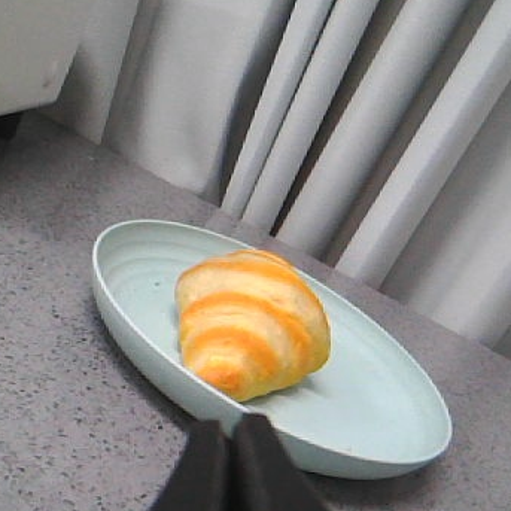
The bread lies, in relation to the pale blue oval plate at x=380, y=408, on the left side of it in the image.
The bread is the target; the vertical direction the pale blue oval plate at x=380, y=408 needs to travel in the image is up.
